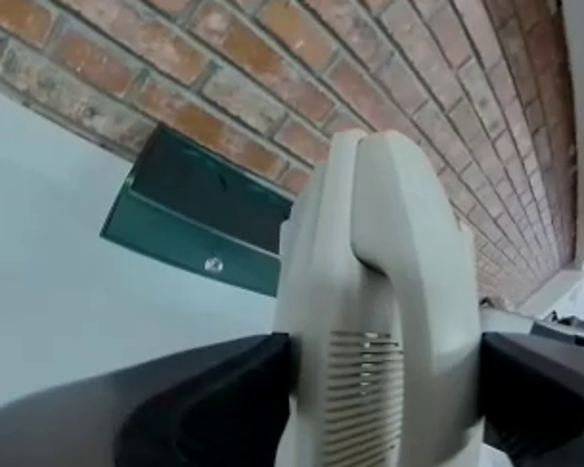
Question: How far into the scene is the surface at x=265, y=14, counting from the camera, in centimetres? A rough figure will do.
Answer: 31 centimetres

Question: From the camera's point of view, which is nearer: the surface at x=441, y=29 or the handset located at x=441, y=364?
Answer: the handset located at x=441, y=364

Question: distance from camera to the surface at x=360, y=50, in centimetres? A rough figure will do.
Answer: 36 centimetres

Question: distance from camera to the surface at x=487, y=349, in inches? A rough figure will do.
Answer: 3 inches

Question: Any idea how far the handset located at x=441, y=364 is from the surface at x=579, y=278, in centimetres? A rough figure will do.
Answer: 314 centimetres

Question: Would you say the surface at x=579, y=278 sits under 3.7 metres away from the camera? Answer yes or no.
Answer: yes

